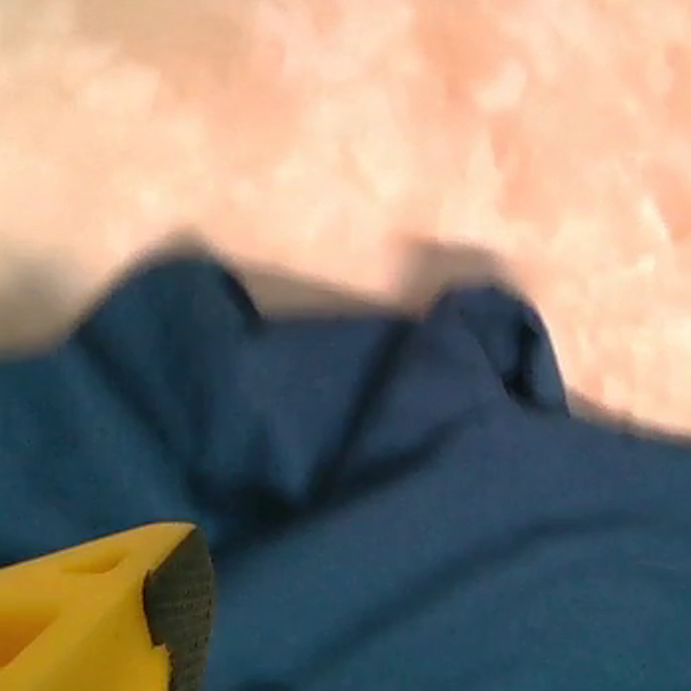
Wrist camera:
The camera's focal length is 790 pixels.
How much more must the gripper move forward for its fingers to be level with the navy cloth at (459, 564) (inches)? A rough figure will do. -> 5 in
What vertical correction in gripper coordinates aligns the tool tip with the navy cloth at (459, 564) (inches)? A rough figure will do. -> down by 5 in
